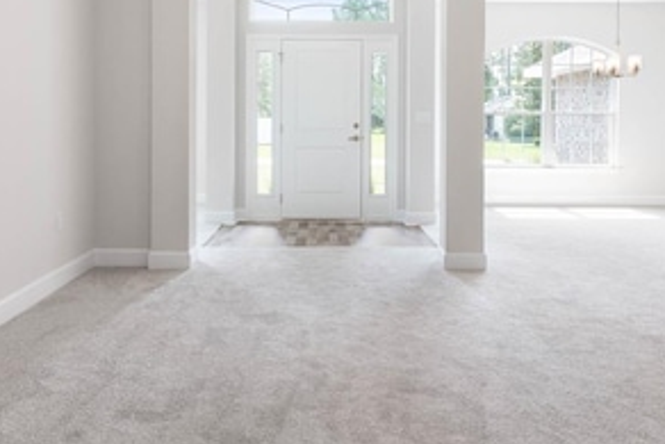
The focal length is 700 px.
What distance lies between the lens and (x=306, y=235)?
655 centimetres

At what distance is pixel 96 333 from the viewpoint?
343cm

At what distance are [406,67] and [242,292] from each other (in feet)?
12.5

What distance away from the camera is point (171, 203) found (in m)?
4.83

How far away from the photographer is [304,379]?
2.87 meters

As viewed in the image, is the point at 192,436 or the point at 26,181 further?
the point at 26,181

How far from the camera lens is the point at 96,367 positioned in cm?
297

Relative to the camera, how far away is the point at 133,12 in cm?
471

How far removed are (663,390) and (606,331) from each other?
2.68 feet

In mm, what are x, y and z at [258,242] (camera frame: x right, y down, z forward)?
(-652, 156, 6125)

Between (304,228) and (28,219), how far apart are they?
346cm

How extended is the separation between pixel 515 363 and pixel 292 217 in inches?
185

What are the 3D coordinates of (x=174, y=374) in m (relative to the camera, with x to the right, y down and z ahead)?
(-0.64, 0.60, 2.90)

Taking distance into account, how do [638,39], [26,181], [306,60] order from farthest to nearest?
[638,39] → [306,60] → [26,181]

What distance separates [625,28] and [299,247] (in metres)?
6.40

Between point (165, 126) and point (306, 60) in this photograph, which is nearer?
point (165, 126)

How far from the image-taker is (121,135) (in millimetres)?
4817

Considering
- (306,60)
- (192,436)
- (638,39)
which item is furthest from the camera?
(638,39)

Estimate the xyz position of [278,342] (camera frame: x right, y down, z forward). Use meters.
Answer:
(-0.25, 0.55, 3.33)

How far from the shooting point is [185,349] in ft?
10.6

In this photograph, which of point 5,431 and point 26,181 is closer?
point 5,431

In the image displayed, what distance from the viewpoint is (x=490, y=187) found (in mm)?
9800

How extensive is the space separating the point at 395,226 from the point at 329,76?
1751 millimetres
